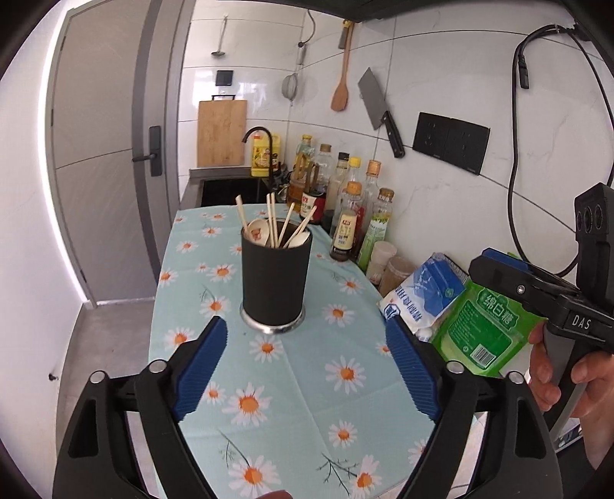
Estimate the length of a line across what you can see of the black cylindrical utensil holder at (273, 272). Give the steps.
Physical span ≈ 9.7 cm
Edge pixels: (242, 277), (306, 277)
Span in pixels = 306 - 242 = 64 px
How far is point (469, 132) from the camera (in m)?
0.303
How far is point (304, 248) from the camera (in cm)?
33.2
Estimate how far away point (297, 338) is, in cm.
38.7
